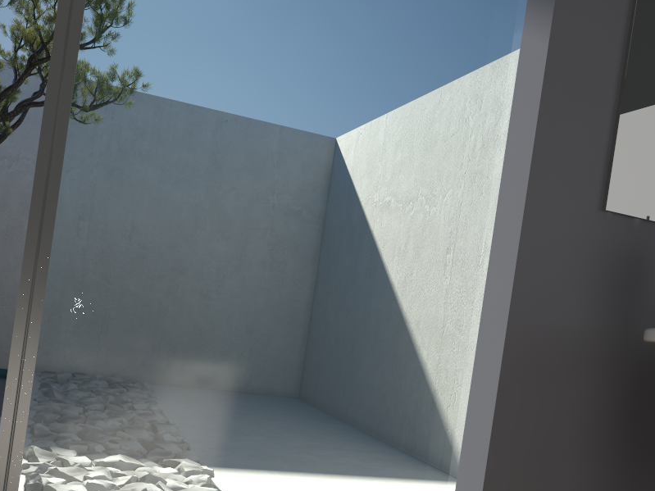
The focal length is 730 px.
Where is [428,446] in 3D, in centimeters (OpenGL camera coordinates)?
(21, -42, -149)

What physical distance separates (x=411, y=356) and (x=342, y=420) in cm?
20

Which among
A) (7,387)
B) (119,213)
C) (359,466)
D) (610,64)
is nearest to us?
(7,387)

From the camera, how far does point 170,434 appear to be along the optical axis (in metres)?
1.31

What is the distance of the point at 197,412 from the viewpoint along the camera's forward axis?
4.36ft

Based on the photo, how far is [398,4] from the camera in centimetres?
150

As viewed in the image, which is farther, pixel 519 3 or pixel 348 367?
pixel 519 3

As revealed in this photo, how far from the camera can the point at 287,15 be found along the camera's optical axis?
1.42 m

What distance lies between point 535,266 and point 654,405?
0.44 metres

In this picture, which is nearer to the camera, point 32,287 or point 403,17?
point 32,287

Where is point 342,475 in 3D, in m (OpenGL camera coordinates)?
(0.03, -0.46, -1.42)

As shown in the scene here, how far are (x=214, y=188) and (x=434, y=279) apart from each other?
489 millimetres

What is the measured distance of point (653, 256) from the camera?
5.14 feet

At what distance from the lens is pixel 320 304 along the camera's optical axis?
142cm

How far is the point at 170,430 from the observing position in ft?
4.30

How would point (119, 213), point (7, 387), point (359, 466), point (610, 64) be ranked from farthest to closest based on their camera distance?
1. point (610, 64)
2. point (359, 466)
3. point (119, 213)
4. point (7, 387)

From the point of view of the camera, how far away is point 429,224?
1.51 meters

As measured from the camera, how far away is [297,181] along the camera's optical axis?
4.64 ft

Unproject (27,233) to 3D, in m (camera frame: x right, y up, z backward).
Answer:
(-0.51, 0.02, -1.23)

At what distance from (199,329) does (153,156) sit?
0.32 metres

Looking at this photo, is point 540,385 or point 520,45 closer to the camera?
point 540,385

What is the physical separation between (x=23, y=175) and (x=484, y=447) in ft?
20.3

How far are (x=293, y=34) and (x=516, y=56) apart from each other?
50cm
